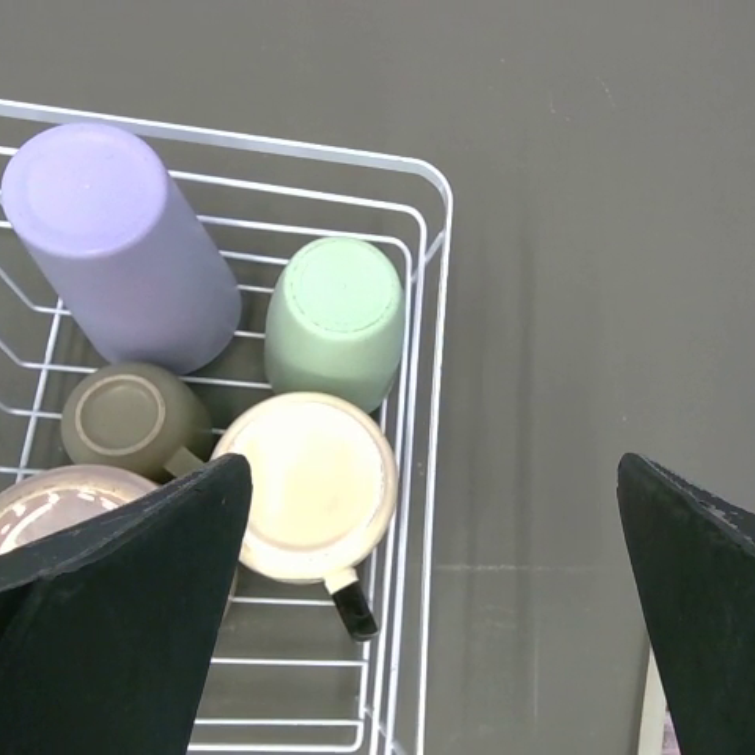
2 inches forward along the gripper axis — would that still leave it short of the lavender tumbler?
Options: Yes | No
=> Yes
How far should the hand move laterally to line up with the lavender tumbler?
Options: right: 5.2 inches | left: 5.2 inches
=> left: 5.2 inches
